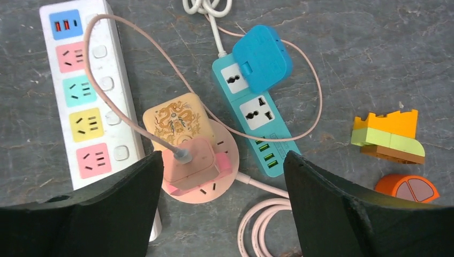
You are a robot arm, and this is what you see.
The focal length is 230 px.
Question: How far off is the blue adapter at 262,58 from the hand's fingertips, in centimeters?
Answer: About 14.2 centimeters from the blue adapter at 262,58.

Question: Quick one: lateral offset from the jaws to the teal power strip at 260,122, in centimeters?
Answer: Estimate: 4.3 centimeters to the right.

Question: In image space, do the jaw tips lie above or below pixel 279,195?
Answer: In the image, the jaw tips are above pixel 279,195.

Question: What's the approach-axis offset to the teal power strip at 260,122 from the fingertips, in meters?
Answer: 0.099 meters or so.

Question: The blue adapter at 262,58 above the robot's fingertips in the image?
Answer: Yes.

